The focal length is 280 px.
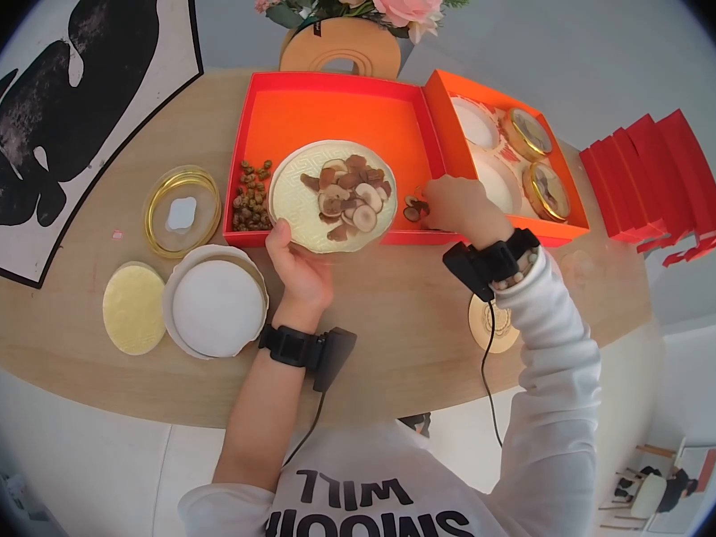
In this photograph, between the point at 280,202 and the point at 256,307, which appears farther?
the point at 256,307

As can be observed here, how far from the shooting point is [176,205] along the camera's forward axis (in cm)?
29.4

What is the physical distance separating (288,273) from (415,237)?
0.194 metres

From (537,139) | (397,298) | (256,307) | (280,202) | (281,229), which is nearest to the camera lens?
(281,229)

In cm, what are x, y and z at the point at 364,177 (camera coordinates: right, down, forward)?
(0.6, -8.2, 24.1)

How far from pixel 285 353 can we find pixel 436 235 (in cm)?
25.2

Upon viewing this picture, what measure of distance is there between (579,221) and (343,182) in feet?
1.422

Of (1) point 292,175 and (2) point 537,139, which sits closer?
(1) point 292,175

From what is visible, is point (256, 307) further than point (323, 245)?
Yes

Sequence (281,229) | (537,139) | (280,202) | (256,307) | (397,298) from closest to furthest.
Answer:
(281,229)
(280,202)
(256,307)
(397,298)
(537,139)

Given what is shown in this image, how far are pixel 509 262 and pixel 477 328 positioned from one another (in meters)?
0.163

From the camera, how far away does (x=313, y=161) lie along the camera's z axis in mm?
244

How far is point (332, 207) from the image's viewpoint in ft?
0.754

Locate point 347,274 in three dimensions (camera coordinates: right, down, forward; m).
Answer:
(-0.013, 0.008, 0.330)

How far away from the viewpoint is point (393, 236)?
353mm

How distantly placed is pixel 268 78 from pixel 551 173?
1.705 ft

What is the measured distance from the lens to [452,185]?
10.93 inches

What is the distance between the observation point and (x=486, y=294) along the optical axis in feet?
0.916

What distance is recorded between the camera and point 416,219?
366 millimetres

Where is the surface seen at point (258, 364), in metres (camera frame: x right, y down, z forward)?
(-0.097, 0.093, 0.245)

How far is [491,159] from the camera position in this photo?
1.266 feet

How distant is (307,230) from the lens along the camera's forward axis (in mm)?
228

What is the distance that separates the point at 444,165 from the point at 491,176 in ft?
0.326
